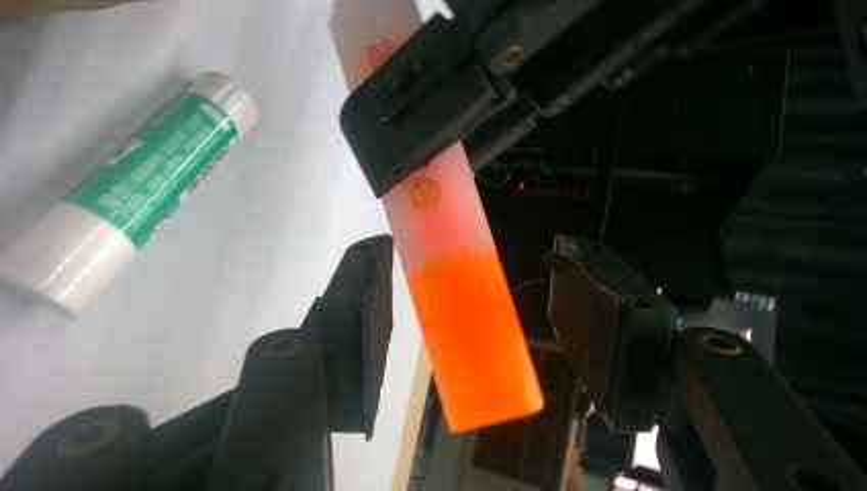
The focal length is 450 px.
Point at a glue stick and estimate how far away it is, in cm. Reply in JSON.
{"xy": [74, 250], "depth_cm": 12.3}
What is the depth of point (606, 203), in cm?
116.3
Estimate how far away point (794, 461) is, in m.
0.048
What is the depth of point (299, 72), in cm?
22.6
